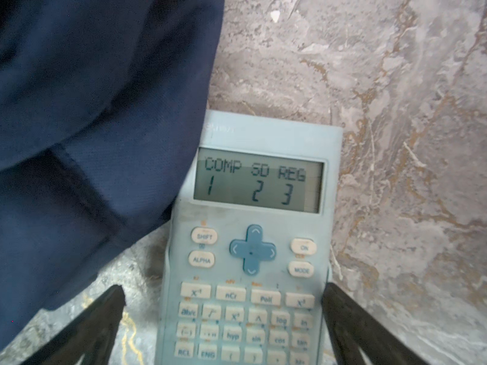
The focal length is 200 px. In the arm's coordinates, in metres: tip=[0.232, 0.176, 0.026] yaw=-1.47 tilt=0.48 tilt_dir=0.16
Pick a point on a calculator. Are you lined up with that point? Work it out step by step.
Calculator: at (247, 274)
Where the gripper would land: (219, 295)
Offset right in the image ≈ 0.013 m
Offset up in the image ≈ 0.010 m
Image right, in the arm's axes = (cos(yaw), sin(yaw)) = (cos(-1.47), sin(-1.47)) = (0.101, -0.995)
Image up, in the arm's axes = (-sin(yaw), cos(yaw)) = (0.995, 0.101)
Move = offset right * image right + offset up * image up = 0.013 * (0.101, -0.995) + 0.010 * (0.995, 0.101) = (0.011, -0.012) m
Target = tip + move = (0.232, 0.176) + (0.011, -0.012) = (0.243, 0.164) m
Length of the move = sqrt(0.011^2 + (-0.012)^2) = 0.016 m
Lined up (within 0.02 m)? 0.016 < 0.02, so yes
